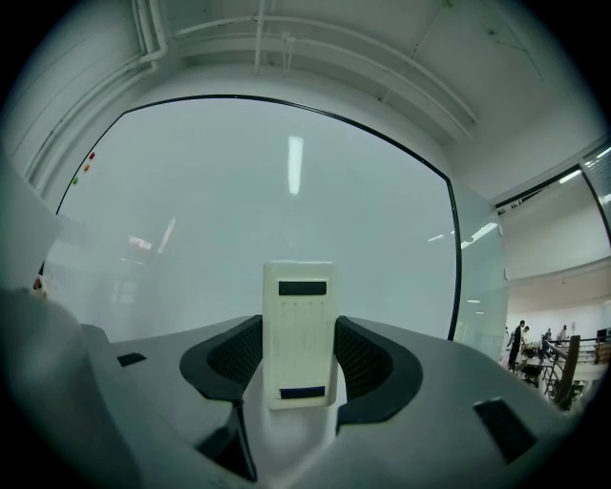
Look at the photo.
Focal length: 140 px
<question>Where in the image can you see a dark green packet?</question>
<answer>I can't tell, because I don't see any dark green packet.</answer>
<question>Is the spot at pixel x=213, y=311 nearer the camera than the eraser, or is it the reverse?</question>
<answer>It's the eraser.</answer>
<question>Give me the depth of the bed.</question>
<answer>This image doesn't seem to have a bed in it.</answer>
